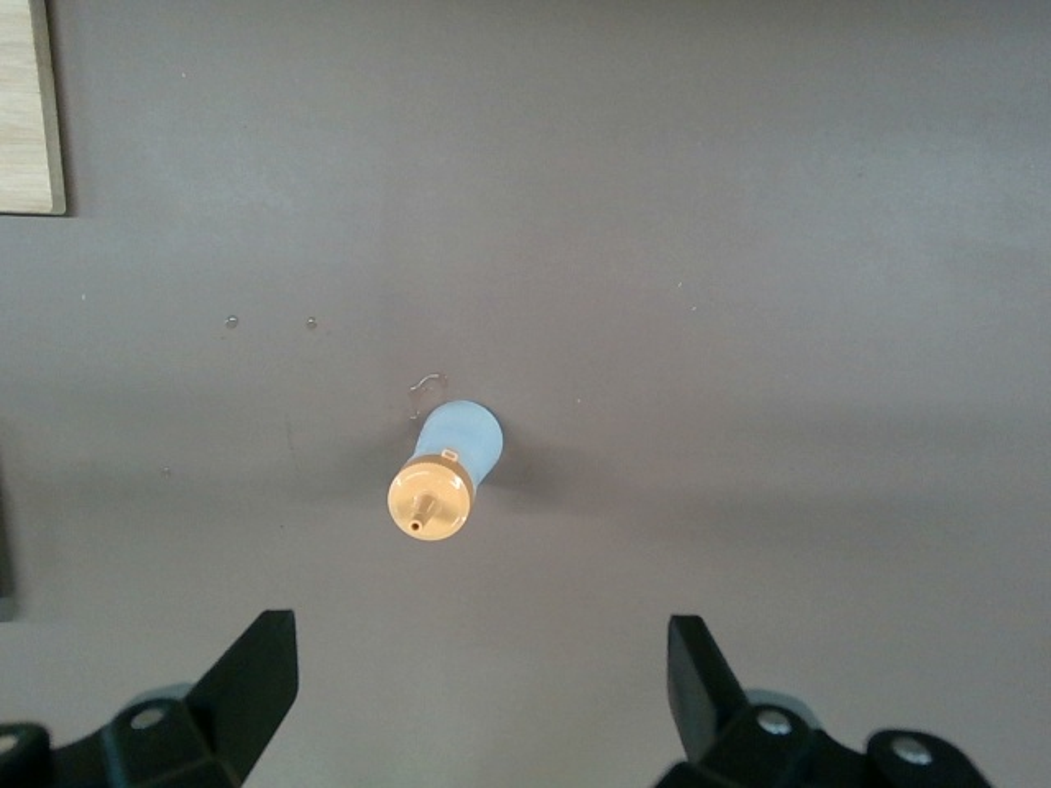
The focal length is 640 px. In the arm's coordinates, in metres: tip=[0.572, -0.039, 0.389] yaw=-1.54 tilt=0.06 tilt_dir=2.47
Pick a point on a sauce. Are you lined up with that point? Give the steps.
Sauce: at (445, 468)
Where the gripper would land: (531, 391)
Error right in the image: about -0.050 m
Error up in the image: about -0.024 m
Image right, in the arm's axes = (cos(yaw), sin(yaw)) = (cos(-1.54), sin(-1.54)) = (0.031, -1.000)
Image up, in the arm's axes = (-sin(yaw), cos(yaw)) = (1.000, 0.031)
Move = error right * image right + error up * image up = -0.050 * (0.031, -1.000) + (-0.024) * (1.000, 0.031) = (-0.026, 0.049) m
New position = tip + move = (0.572, -0.039) + (-0.026, 0.049) = (0.546, 0.010) m
Distance to move = sqrt((-0.026)^2 + 0.049^2) = 0.055 m
Lined up (within 0.02 m)? 0.055 >= 0.02, so no
